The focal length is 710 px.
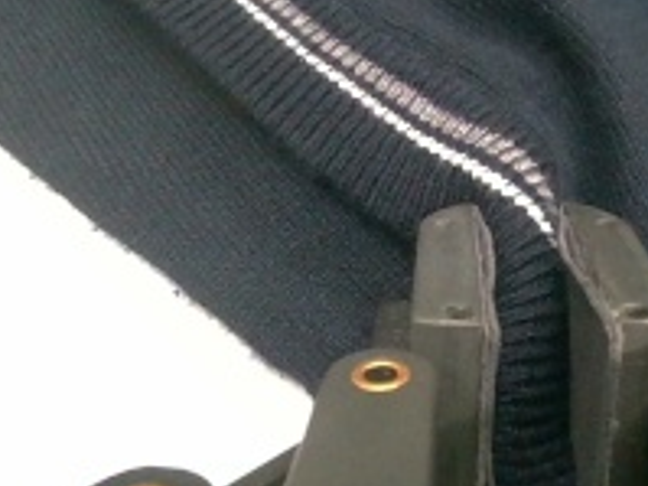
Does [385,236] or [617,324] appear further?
[385,236]

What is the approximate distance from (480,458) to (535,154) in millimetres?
47

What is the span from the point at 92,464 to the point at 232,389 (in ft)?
0.094

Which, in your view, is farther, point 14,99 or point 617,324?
point 14,99

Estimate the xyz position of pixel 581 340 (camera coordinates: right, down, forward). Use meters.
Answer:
(0.031, 0.012, 0.081)

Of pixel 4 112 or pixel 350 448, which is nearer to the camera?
pixel 350 448

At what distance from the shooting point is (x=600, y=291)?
3.06 inches

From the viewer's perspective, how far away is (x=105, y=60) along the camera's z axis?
126 millimetres

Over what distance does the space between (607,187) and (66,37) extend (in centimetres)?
9.5

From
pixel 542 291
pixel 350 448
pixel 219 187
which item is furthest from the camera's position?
pixel 219 187

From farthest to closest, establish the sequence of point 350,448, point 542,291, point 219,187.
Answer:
point 219,187 → point 542,291 → point 350,448

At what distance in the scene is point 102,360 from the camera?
0.400ft

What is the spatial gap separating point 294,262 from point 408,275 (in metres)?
0.017

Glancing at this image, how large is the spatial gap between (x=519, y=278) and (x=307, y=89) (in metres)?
0.045

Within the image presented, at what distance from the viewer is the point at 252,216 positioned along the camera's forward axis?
0.363 ft

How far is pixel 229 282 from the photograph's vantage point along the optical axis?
10.4cm

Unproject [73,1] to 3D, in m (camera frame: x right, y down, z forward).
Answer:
(-0.043, -0.042, 0.131)

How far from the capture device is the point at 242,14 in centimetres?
11.9

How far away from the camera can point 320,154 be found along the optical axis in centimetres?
11.0

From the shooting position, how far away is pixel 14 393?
0.119 meters

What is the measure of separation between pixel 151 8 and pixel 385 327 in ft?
0.235

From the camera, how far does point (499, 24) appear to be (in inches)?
5.09

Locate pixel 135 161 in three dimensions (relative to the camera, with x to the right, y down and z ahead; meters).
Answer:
(-0.028, -0.013, 0.116)
